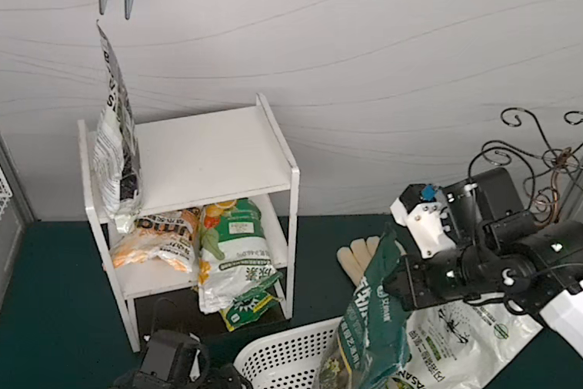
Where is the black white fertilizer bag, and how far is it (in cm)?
(117, 176), 68.8 cm
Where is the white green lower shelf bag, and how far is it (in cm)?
(235, 258), 88.9 cm
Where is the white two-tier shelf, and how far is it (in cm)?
(218, 157), 88.8 cm
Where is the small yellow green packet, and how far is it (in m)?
(241, 313), 1.025 m
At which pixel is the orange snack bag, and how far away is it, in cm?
(173, 239), 86.1 cm
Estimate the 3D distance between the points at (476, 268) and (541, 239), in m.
0.086
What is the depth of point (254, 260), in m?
0.893
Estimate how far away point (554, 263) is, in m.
0.496
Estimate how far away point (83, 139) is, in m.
0.824
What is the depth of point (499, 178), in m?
0.560
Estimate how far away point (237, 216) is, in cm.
91.9
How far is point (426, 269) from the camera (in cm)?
65.3
